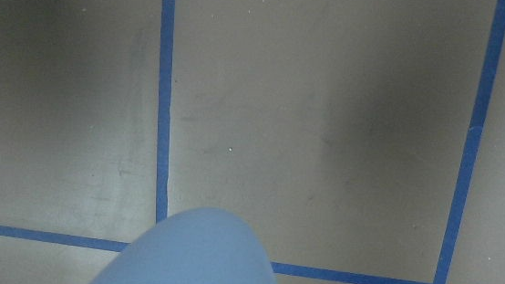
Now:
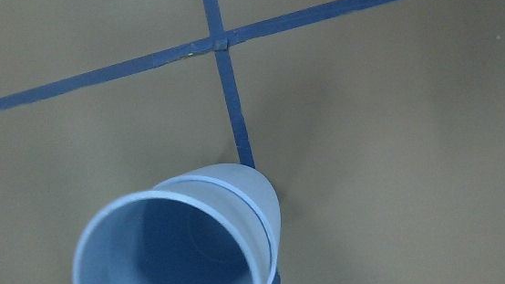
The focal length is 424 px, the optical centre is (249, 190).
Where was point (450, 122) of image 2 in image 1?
[42, 67]
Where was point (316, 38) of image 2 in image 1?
out of view
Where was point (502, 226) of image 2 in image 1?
[72, 166]
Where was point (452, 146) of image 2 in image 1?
[42, 87]
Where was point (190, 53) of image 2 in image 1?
out of view
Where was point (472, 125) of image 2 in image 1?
[58, 75]
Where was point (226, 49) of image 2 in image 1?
out of view
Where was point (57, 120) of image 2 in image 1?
out of view
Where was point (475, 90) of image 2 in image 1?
[63, 47]
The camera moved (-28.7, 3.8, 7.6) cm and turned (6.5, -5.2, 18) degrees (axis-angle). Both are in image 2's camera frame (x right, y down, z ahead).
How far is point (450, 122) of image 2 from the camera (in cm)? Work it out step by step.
Same point in image 1: (42, 67)
Lens distortion: small
Corrected for the turn = (42, 67) rotated by (-6.5, 5.2, -18) degrees = (72, 180)
Shift in x = 72 - 450 = -378 px
Pixels from centre = 72 - 249 = -177 px
Depth = (focal length * move right - pixels from centre * move ahead) / shift = (424 * (-28.7) - (-177) * 7.6) / (-378) = (-12168.8 - (-1345.2)) / (-378) = -10823.6 / (-378) = 28.6 cm
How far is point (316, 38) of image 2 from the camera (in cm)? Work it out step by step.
Same point in image 1: out of view, so can't triangulate
Estimated depth: about 28.6 cm
